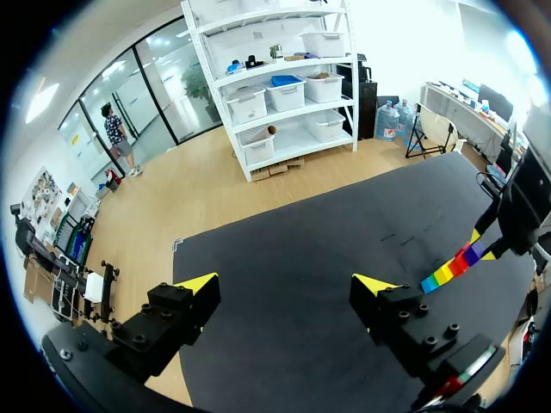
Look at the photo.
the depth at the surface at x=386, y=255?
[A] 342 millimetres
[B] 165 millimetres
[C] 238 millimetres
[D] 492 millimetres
A

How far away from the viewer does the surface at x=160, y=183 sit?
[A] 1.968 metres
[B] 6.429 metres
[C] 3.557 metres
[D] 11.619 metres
A

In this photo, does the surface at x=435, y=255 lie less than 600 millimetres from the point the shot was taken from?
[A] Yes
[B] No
A

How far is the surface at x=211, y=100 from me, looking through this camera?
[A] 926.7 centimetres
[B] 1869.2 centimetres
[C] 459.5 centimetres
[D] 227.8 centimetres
D

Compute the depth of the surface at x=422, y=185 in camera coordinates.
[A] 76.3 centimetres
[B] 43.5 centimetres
B

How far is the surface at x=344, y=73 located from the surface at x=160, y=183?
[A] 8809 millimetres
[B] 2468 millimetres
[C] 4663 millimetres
B

